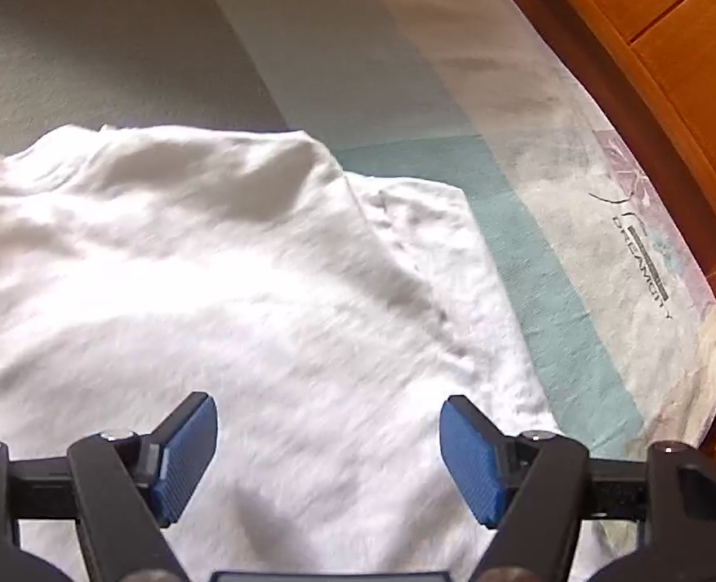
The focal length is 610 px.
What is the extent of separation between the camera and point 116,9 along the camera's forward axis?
0.270 meters

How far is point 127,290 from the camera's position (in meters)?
0.195

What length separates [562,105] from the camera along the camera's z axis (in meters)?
0.570

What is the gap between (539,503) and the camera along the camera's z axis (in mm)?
83

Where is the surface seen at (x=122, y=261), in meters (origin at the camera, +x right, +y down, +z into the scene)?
(-0.082, -0.010, 0.201)

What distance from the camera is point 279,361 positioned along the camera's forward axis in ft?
0.707

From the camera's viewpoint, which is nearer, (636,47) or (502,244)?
(502,244)

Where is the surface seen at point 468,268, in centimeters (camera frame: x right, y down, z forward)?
(5.3, -1.1, 29.1)

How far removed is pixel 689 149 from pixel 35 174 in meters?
0.655

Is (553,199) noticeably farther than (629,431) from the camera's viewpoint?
Yes

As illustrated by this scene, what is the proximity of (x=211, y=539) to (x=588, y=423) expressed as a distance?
258 millimetres

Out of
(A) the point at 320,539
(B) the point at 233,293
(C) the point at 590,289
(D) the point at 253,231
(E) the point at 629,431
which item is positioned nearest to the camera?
(A) the point at 320,539

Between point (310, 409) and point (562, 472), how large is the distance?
0.131 m

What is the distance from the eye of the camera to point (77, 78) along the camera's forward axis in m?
0.236

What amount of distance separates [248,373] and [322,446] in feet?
0.121

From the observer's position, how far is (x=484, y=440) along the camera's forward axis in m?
0.115

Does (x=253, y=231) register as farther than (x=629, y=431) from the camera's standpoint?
No

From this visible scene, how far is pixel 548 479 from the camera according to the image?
0.090m

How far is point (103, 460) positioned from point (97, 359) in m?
0.095

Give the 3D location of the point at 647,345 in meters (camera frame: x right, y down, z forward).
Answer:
(0.226, 0.044, 0.436)

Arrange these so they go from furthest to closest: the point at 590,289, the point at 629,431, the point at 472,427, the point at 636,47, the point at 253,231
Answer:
the point at 636,47
the point at 590,289
the point at 629,431
the point at 253,231
the point at 472,427

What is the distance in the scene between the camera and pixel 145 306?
7.73 inches

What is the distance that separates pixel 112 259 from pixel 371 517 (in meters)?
0.130
